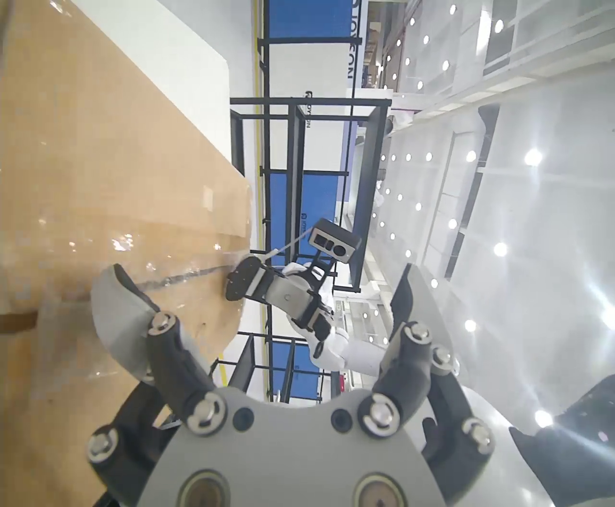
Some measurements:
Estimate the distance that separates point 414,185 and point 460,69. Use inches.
Straight line: 93.6 inches.
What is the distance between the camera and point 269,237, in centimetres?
334.4 centimetres.
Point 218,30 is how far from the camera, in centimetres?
Estimated at 163.3 centimetres.
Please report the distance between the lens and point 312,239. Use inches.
Maybe 12.6 inches.
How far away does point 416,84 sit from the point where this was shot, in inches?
It's 178.7 inches away.
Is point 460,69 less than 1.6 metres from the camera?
no
